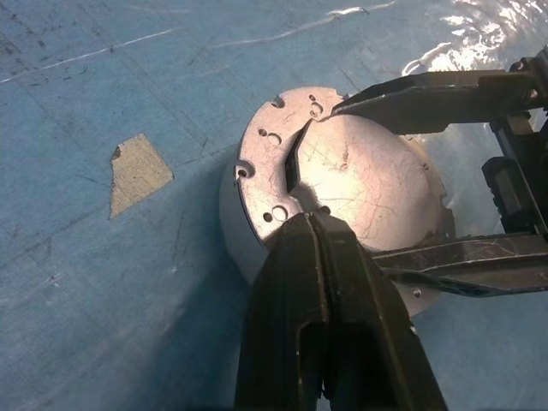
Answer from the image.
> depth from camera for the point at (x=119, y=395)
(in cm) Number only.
10.0
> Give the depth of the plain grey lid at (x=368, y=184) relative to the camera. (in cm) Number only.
11.7
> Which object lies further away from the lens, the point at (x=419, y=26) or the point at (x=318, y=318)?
point at (x=419, y=26)
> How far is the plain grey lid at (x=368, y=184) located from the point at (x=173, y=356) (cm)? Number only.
8.7
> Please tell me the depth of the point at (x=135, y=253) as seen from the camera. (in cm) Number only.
11.8
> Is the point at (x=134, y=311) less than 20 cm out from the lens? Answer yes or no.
yes
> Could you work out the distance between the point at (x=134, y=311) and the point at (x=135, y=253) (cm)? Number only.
1.9
